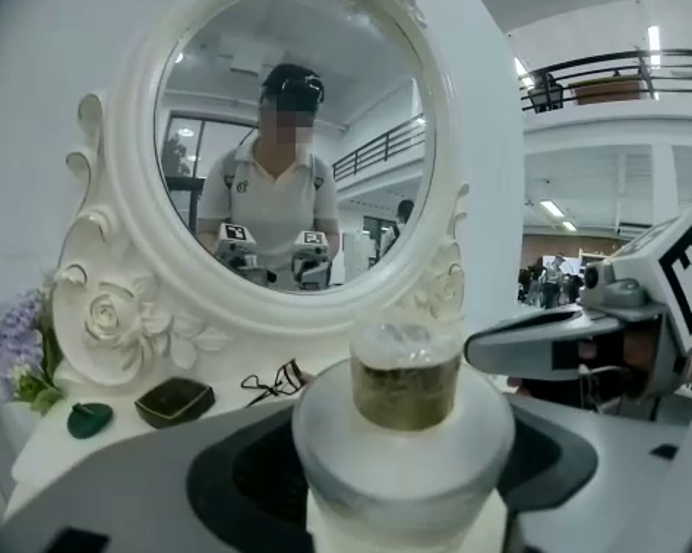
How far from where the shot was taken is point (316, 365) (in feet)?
0.99

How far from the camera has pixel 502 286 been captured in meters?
0.62

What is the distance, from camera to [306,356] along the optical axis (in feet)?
0.98

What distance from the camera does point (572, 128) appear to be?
1287mm

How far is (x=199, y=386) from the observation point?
212mm

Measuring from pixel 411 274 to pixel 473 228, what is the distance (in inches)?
9.48

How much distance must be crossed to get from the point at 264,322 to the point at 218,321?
51mm

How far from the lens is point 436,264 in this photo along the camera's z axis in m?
0.40

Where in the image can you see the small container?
(401, 452)

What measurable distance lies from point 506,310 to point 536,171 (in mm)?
2935

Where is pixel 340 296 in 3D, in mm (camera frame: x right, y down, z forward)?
(-9, 28, 313)

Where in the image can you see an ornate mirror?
[299, 160]

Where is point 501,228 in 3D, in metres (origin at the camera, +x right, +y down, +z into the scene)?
(0.467, -0.154, 0.562)

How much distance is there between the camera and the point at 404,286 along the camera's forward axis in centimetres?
35.7

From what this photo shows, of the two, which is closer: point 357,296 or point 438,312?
point 357,296

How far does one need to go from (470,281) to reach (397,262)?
24.9 cm

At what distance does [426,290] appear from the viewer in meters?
0.40

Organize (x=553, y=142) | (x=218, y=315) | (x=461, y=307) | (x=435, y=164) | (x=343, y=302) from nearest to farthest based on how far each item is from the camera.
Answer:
(x=218, y=315), (x=343, y=302), (x=435, y=164), (x=461, y=307), (x=553, y=142)

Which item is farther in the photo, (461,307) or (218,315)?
(461,307)
